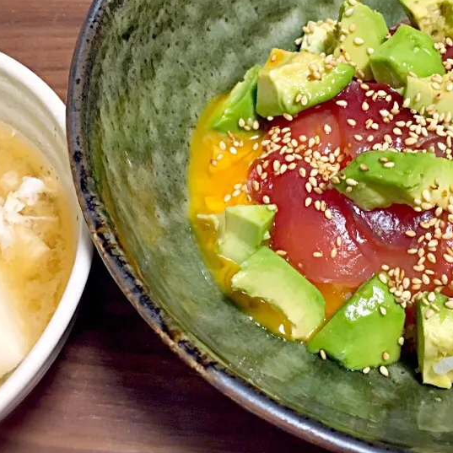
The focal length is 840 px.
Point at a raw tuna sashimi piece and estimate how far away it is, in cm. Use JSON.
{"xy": [307, 208], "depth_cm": 21.9}
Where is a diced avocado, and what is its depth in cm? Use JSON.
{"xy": [398, 178], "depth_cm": 20.5}
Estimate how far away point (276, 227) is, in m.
0.222
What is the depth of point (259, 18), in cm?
25.2
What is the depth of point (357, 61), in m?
0.236
